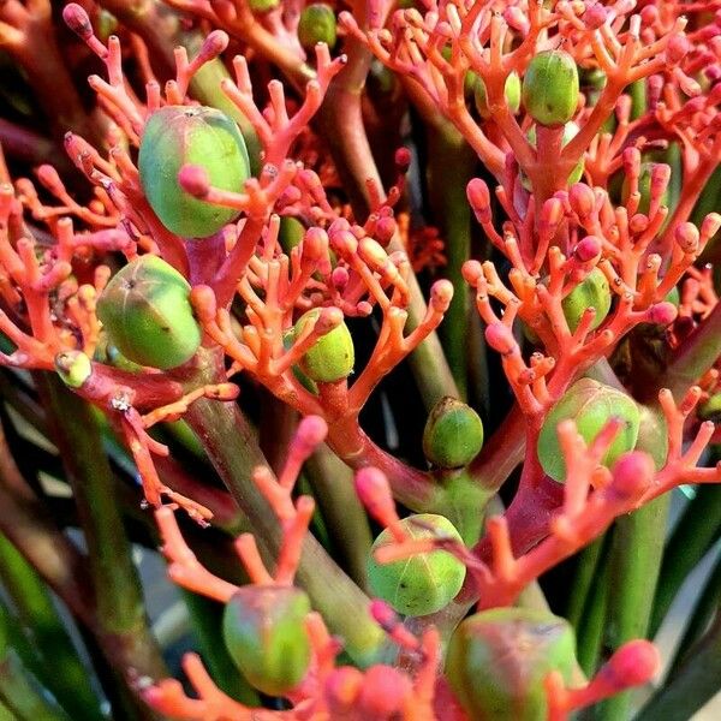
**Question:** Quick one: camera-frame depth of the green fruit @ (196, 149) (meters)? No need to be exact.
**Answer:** 0.14

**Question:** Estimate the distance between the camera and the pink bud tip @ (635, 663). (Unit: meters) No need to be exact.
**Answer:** 0.12

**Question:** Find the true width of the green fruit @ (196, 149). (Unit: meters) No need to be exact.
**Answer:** 0.01

